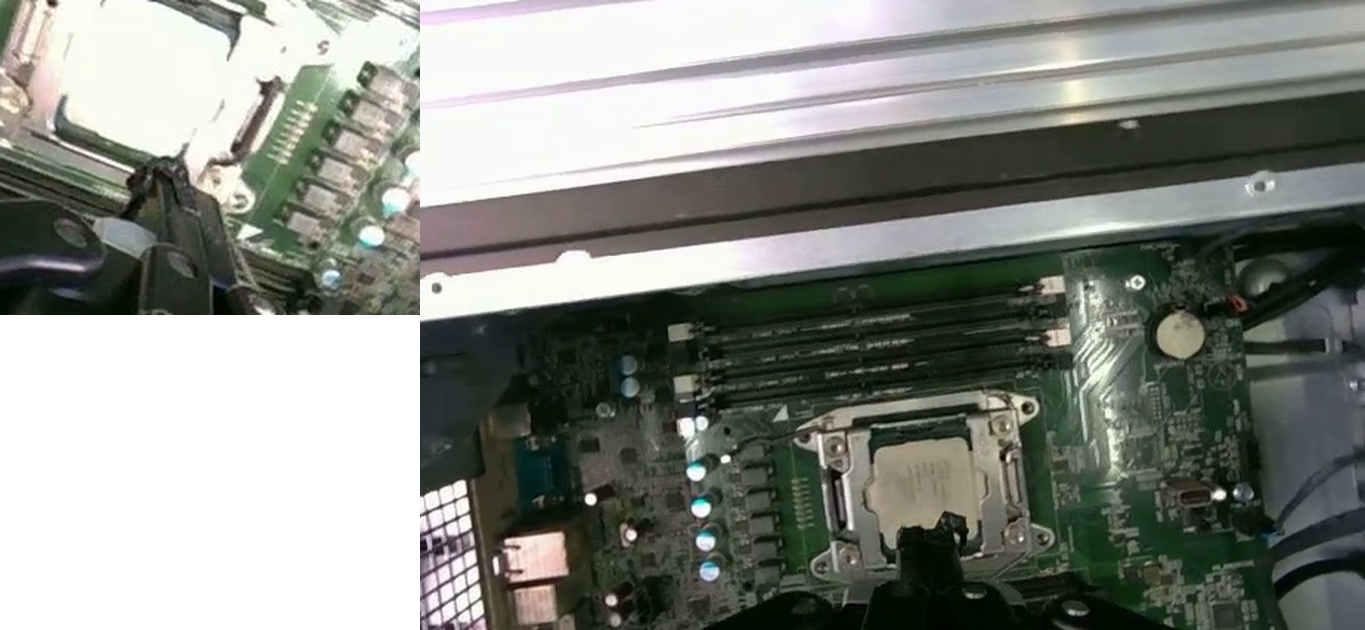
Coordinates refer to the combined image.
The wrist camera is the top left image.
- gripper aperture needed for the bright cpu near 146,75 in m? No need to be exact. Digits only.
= 0.05
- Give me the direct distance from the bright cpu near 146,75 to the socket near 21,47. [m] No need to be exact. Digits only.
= 0.04
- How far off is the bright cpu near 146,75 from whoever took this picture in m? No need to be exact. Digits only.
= 0.22
